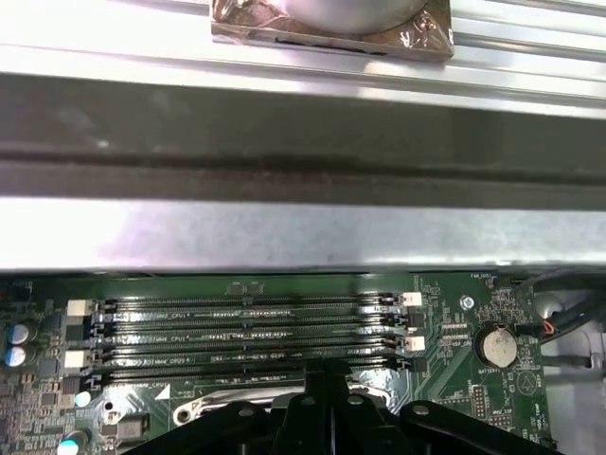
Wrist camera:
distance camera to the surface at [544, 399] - 20.2 cm
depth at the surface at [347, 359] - 18.3 cm
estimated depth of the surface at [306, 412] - 9.9 cm
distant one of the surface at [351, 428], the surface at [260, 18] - the surface at [260, 18]
